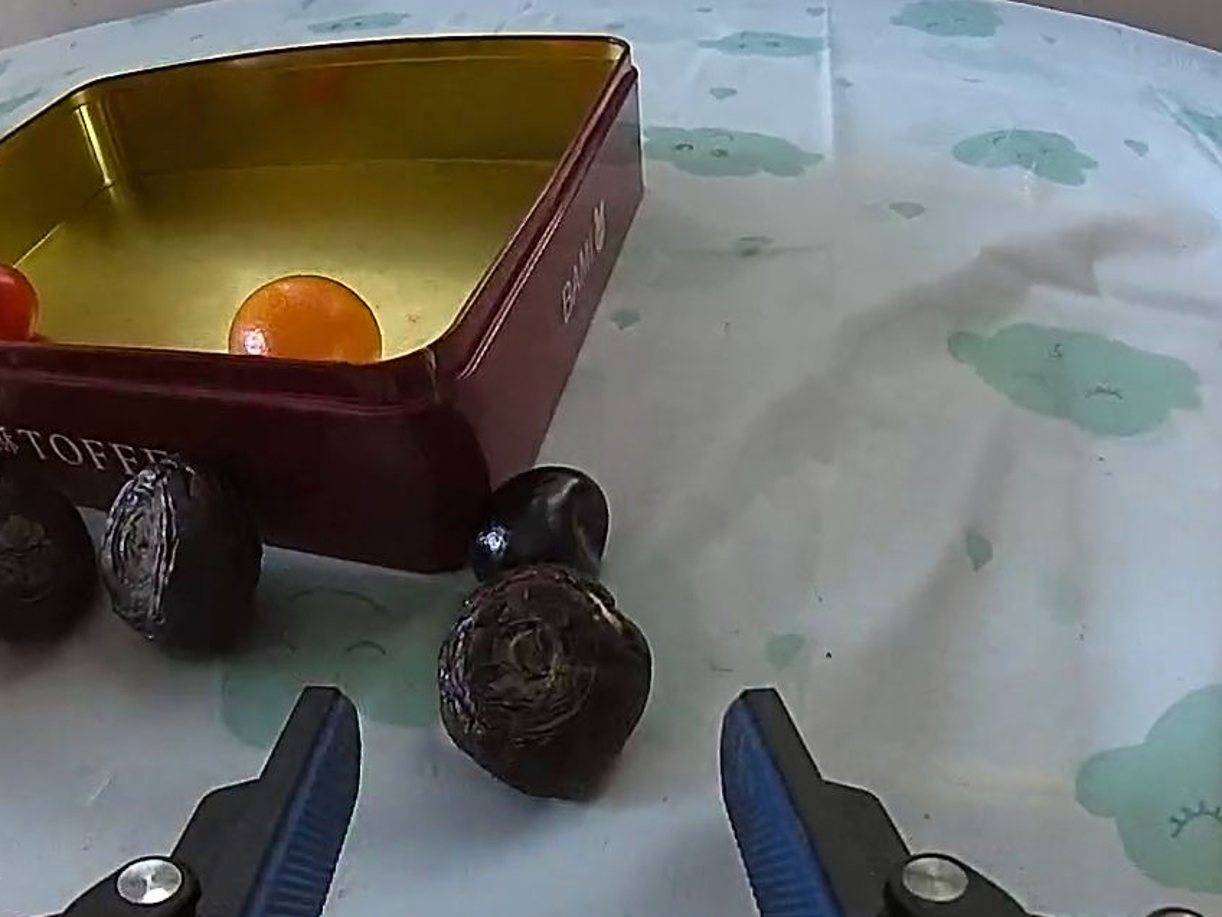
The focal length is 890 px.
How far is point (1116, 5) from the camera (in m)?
0.479
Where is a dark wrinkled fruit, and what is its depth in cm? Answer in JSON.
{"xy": [546, 672], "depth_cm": 13.5}
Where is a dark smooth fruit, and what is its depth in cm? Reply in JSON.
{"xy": [10, 554], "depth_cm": 16.5}
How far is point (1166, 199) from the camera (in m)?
0.262
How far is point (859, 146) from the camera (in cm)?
29.8
